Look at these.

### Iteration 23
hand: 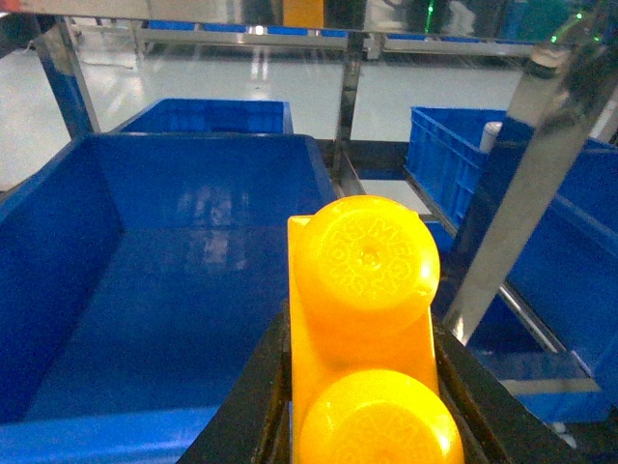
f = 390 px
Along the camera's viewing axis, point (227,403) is 2.6 inches out.
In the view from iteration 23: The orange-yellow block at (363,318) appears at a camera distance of 2.7 inches.

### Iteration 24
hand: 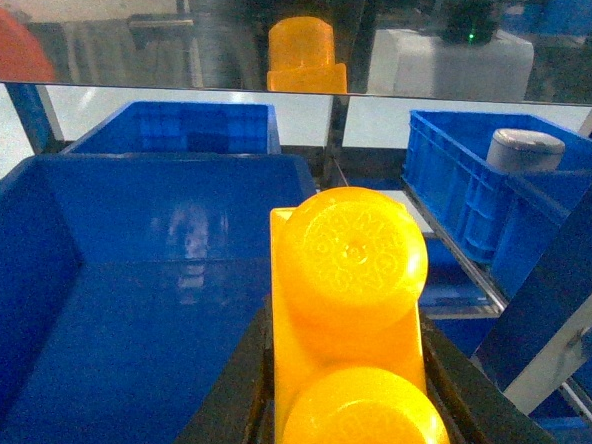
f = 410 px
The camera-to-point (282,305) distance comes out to 3.0 inches.

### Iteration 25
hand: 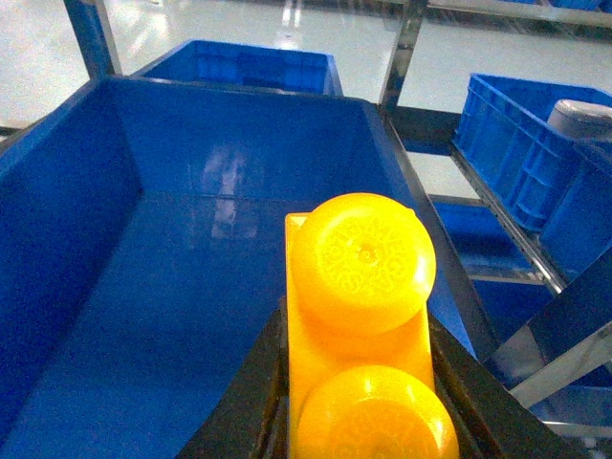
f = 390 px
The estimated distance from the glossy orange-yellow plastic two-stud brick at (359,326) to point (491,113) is 34.3 inches.
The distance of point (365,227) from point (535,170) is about 27.0 inches.
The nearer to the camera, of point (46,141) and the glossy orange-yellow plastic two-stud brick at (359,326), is the glossy orange-yellow plastic two-stud brick at (359,326).

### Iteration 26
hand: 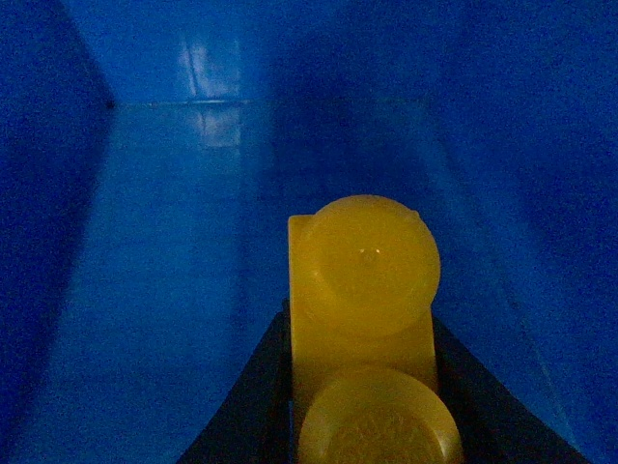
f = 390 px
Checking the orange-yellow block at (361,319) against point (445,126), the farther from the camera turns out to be point (445,126).
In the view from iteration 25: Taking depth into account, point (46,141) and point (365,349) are 16.0 inches apart.
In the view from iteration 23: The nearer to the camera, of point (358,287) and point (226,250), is point (358,287).
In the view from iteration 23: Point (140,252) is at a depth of 24.7 inches.
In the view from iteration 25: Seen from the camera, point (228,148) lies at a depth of 21.6 inches.
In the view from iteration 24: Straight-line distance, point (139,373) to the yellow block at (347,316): 17.8 inches.
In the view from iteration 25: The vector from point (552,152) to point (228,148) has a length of 19.5 inches.
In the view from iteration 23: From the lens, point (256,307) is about 21.2 inches away.
